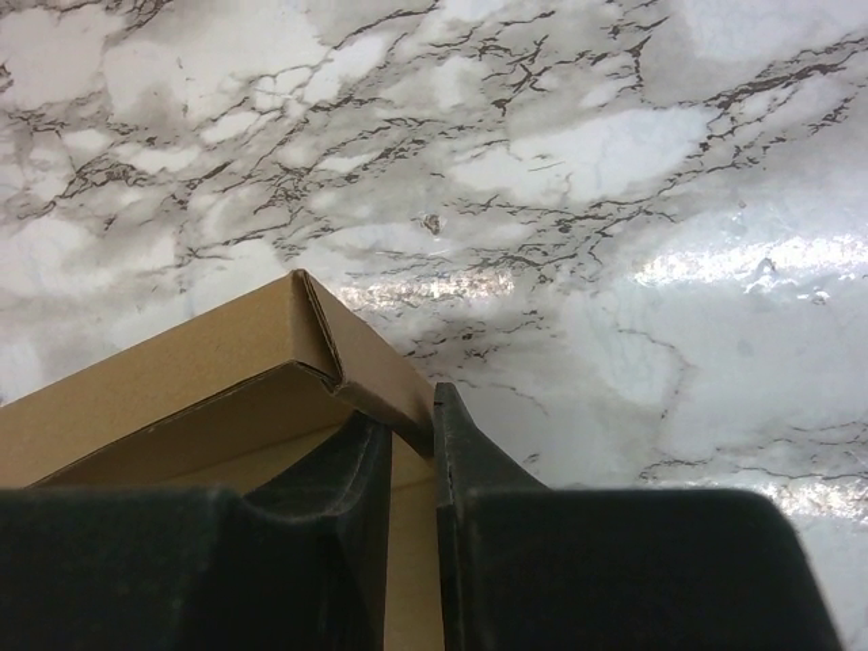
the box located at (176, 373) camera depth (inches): 4.0
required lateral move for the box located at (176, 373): left
